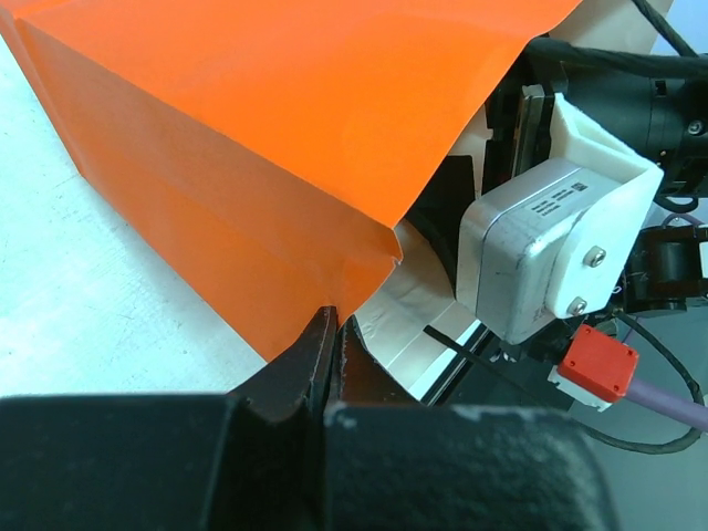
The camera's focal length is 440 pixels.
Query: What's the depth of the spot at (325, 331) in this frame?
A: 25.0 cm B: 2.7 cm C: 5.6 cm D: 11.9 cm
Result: D
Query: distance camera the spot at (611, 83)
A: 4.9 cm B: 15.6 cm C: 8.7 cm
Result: B
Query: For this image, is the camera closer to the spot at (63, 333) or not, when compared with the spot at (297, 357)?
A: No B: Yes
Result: A
